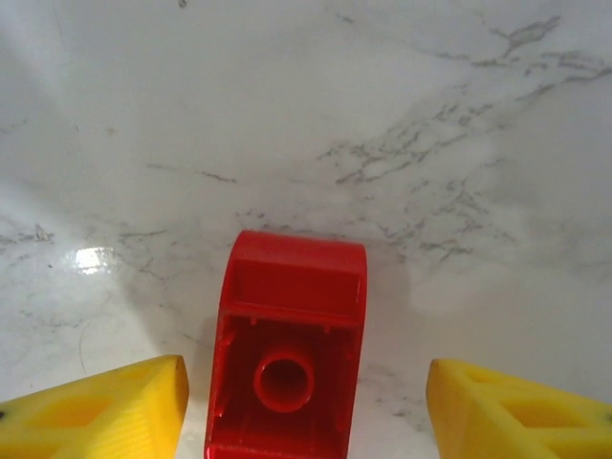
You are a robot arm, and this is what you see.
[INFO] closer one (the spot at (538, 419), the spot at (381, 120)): The spot at (538, 419)
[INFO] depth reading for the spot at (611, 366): 0.102 metres
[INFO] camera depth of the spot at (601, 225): 0.101 metres
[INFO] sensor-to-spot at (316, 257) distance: 0.088 metres
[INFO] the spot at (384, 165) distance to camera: 0.102 metres
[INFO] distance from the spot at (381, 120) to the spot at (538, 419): 0.076 metres
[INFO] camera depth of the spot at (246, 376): 0.088 metres
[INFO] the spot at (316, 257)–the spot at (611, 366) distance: 0.088 metres
